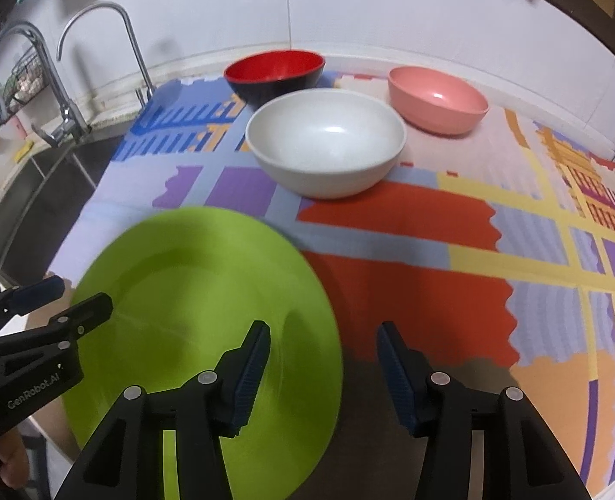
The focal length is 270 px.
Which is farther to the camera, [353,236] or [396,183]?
[396,183]

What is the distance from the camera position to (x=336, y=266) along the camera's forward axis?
0.584 feet

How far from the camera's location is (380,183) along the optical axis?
0.217 metres

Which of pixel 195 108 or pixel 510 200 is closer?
pixel 510 200

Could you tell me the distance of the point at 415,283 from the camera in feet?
0.549

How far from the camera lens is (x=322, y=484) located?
0.345 feet

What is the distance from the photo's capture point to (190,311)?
0.160 m

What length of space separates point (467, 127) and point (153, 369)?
1.149ft

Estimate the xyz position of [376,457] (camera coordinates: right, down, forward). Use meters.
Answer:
(0.037, 0.117, 0.112)

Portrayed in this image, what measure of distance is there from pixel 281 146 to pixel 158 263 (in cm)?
14.1

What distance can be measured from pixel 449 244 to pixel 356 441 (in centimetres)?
15.2

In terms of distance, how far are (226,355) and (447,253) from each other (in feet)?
0.541

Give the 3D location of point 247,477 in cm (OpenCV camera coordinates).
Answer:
(-3.3, 11.4, 9.5)

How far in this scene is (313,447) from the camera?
0.101m

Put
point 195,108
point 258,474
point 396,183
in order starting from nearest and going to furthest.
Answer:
point 258,474 < point 396,183 < point 195,108

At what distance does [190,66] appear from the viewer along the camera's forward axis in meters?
0.343

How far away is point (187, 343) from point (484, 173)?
303mm

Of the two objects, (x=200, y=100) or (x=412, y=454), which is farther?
(x=200, y=100)

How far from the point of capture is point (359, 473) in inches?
4.23

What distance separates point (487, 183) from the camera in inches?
8.52

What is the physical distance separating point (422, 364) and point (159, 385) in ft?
0.505

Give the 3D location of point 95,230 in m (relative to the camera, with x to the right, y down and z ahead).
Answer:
(-0.226, -0.021, 0.215)

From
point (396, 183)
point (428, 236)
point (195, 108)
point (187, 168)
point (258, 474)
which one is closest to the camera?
point (258, 474)
